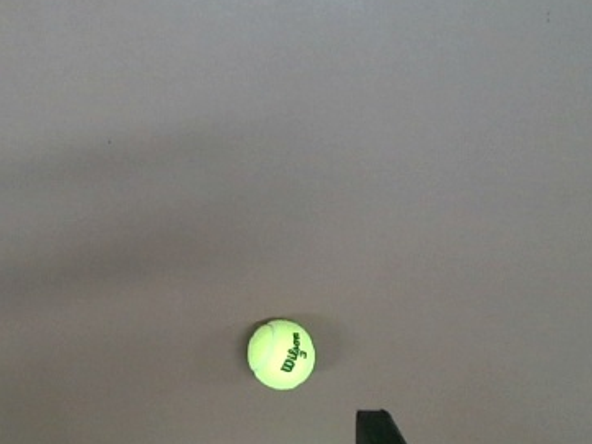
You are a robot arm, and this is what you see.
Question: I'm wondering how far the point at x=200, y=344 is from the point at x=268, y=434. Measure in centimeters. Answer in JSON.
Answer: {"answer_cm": 13.5}

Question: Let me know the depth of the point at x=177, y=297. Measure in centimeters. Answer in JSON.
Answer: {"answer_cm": 66.3}

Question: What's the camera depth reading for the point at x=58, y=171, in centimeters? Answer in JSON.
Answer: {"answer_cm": 61.0}

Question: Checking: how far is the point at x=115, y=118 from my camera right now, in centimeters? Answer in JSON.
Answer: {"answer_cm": 60.1}

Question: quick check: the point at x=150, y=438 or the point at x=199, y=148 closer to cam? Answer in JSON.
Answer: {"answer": "point at x=199, y=148"}

